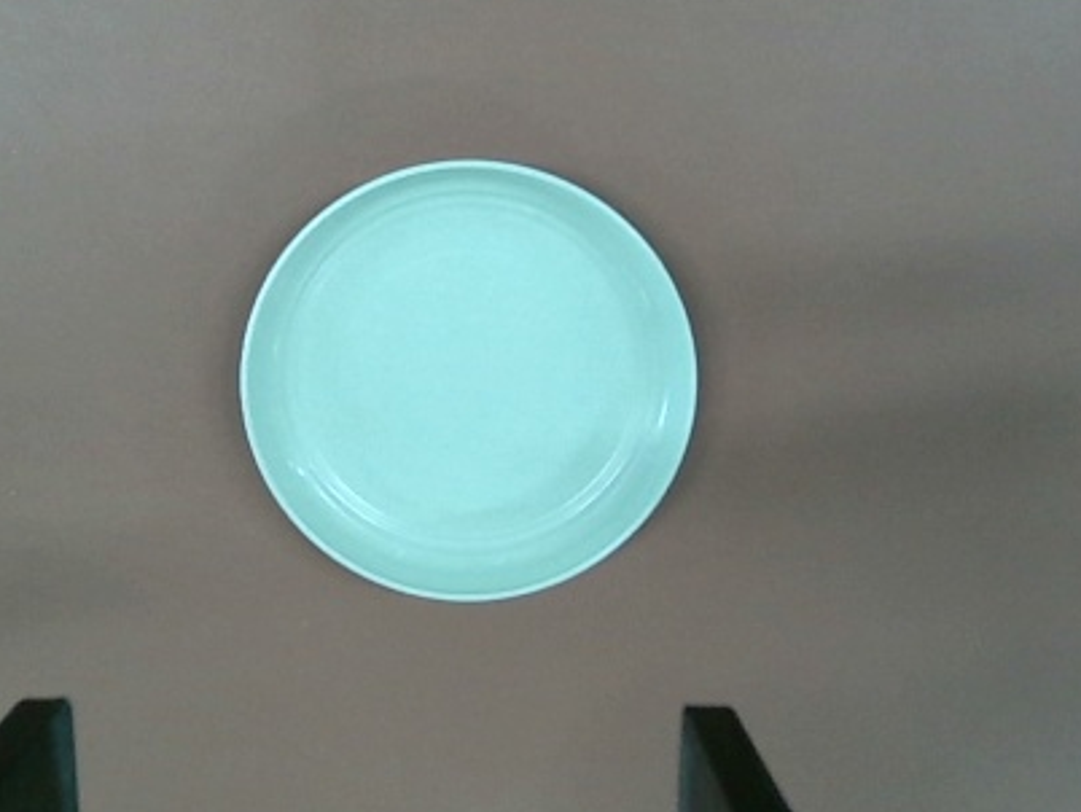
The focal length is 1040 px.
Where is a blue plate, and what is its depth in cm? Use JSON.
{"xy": [469, 353], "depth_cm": 47.2}
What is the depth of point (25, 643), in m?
0.51
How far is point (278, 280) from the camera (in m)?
0.45
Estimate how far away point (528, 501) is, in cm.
48.8
